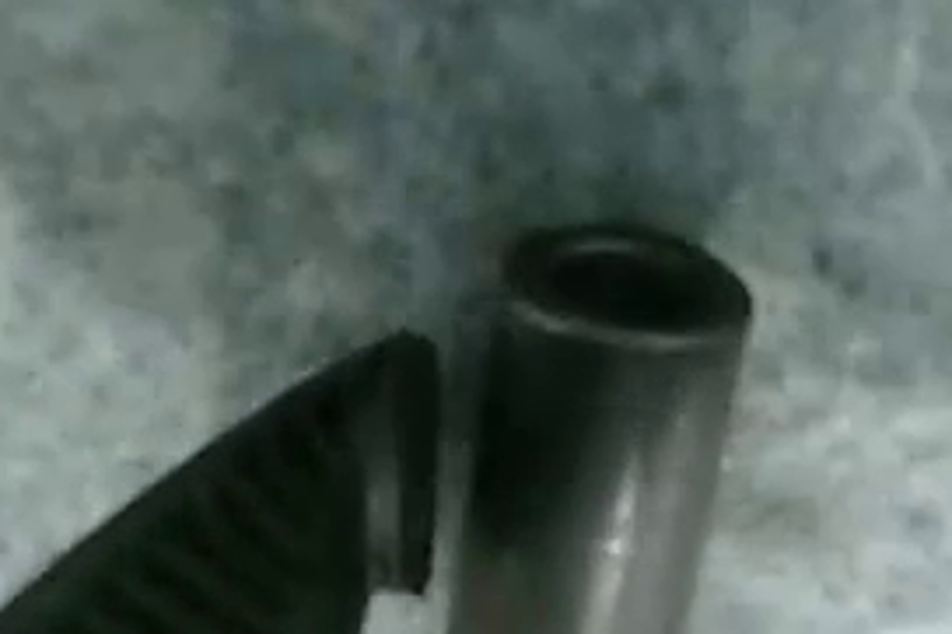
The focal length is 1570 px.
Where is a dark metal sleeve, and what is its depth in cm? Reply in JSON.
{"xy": [596, 478], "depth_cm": 11.3}
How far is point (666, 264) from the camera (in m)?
0.12
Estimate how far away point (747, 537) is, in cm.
12.9
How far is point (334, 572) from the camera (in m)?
0.10
